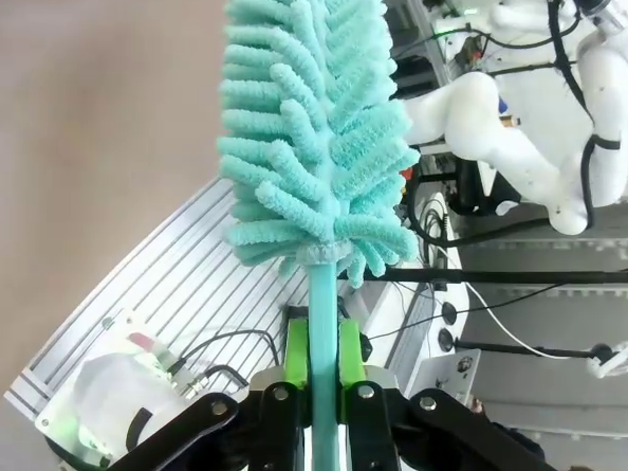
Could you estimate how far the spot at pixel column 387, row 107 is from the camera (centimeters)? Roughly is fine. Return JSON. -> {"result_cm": 13}
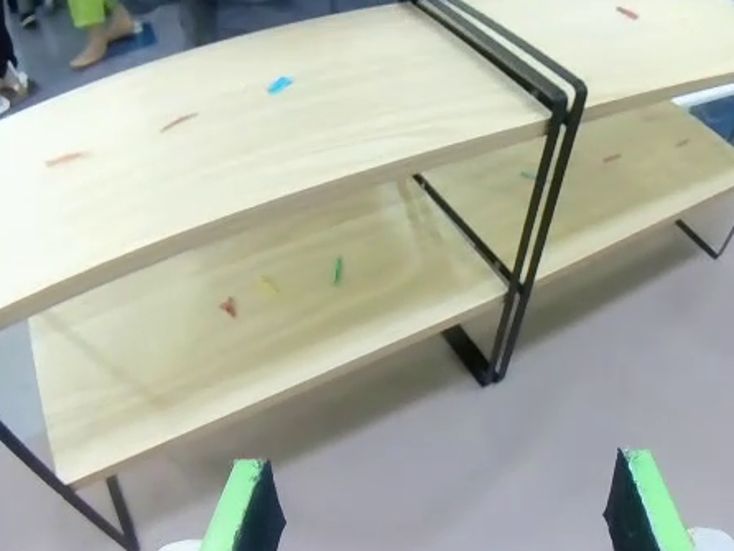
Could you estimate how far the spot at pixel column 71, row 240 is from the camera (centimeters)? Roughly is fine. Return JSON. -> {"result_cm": 30}
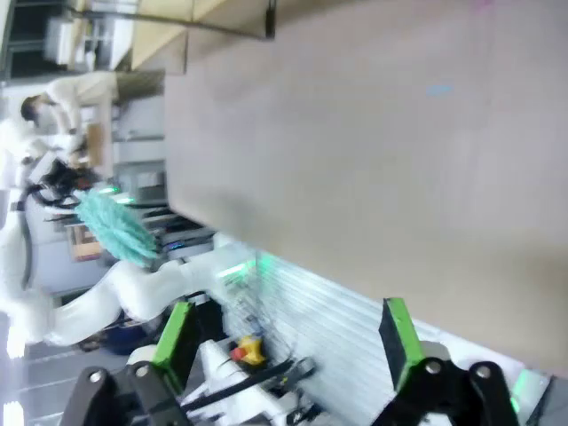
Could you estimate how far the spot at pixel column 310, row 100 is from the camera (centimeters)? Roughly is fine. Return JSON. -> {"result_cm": 48}
